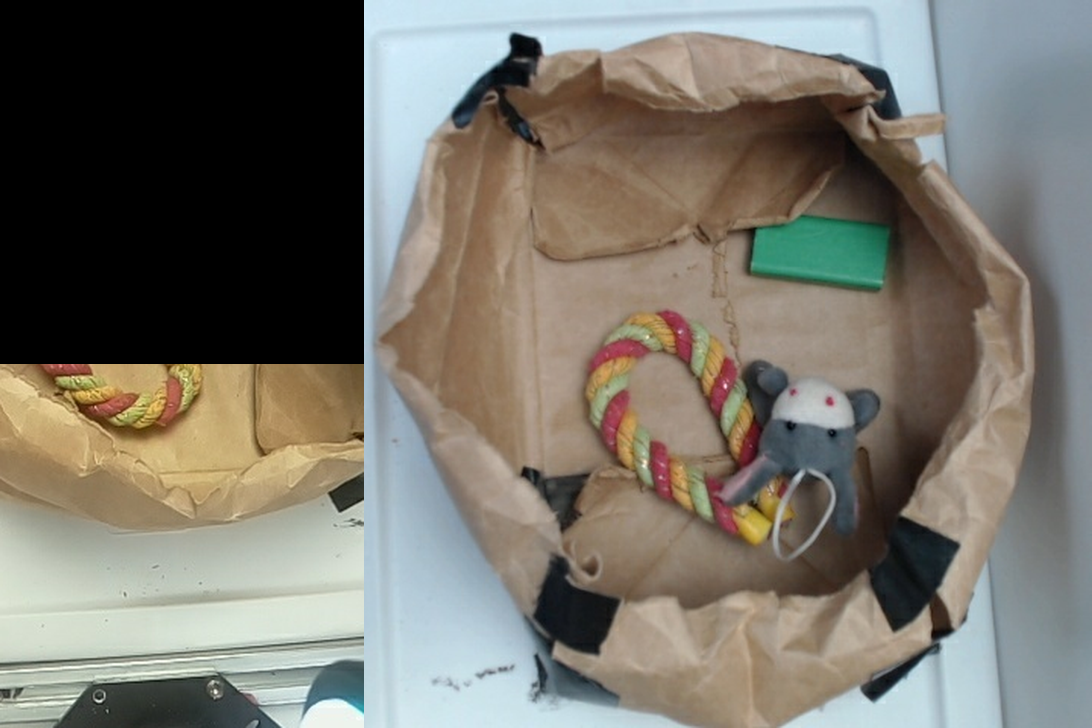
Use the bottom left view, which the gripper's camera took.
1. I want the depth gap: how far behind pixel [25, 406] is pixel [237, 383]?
approximately 13.4 centimetres
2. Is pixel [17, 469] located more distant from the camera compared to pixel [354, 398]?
no
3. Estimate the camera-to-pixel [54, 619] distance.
approximately 27.0 centimetres
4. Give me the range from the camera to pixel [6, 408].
approximately 15.6 centimetres
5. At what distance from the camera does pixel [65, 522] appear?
approximately 27.3 centimetres
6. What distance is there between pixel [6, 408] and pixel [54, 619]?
approximately 14.2 centimetres
